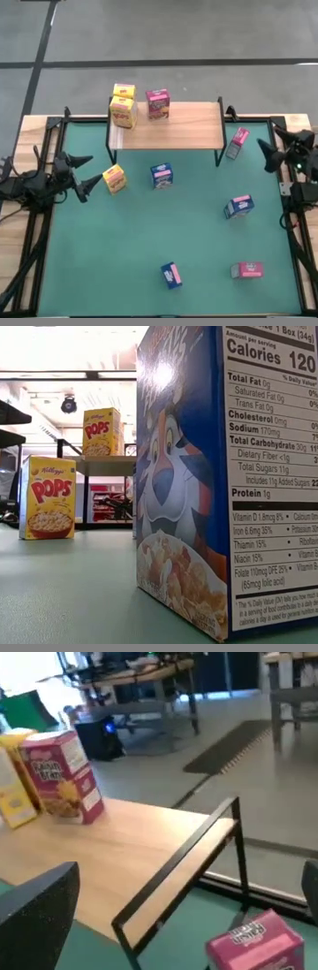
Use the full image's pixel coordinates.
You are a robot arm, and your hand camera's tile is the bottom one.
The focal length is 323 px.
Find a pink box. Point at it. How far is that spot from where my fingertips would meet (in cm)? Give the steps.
Where the fingertips would meet: pixel (209, 877), depth ≈ 10.9 cm
Pink box: pixel (258, 955), depth ≈ 25.5 cm
Forward = object depth - fingertip depth = 25.5 - 10.9 = 14.6 cm
Right of the fingertips ≈ 5.3 cm
Down from the fingertips ≈ 8.6 cm
Total distance = √(forward² + right² + down²) = √(14.6² + 5.3² + 8.6²) = 17.8 cm
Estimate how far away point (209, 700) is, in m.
4.695
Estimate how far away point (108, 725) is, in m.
3.424
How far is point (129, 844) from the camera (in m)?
0.396
